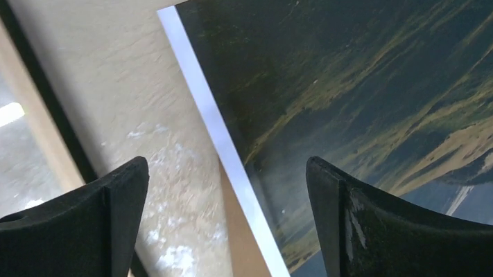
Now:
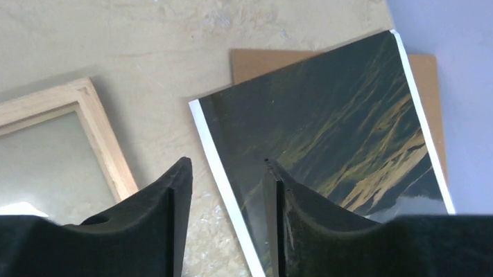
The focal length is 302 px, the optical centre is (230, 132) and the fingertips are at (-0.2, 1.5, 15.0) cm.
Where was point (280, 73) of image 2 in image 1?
out of view
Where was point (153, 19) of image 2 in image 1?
out of view
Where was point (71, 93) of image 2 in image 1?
out of view
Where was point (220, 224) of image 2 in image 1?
[182, 170]
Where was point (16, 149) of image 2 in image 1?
out of view
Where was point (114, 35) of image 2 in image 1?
out of view
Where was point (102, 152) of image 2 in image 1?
out of view
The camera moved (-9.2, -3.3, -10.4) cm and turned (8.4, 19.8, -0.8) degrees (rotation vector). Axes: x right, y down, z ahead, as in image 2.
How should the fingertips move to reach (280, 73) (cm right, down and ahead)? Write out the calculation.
Match in image 1: out of view, so can't triangulate
Estimated depth ≈ 31.2 cm
Right of the camera = (x − centre x) × depth / focal length = (280 − 230) × 31.2 / 302 = 5.2 cm
Down from the camera = (y − centre y) × depth / focal length = (73 − 132) × 31.2 / 302 = -6.1 cm
From the fingertips = (right, down, depth) − fingertips = (5.2, -6.1, 31.2) − (-0.2, 1.5, 15.0) = (5.4, -7.6, 16.2) cm
If I closed now, would that point be between the fingertips? no
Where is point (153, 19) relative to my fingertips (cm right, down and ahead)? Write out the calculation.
Match in image 1: out of view, so can't triangulate
Estimated depth ≈ 26.8 cm
Right of the camera = (x − centre x) × depth / focal length = (153 − 230) × 26.8 / 302 = -6.8 cm
Down from the camera = (y − centre y) × depth / focal length = (19 − 132) × 26.8 / 302 = -10.0 cm
From the fingertips = (right, down, depth) − fingertips = (-6.8, -10.0, 26.8) − (-0.2, 1.5, 15.0) = (-6.6, -11.5, 11.8) cm
If I closed now, would that point be between the fingertips? no
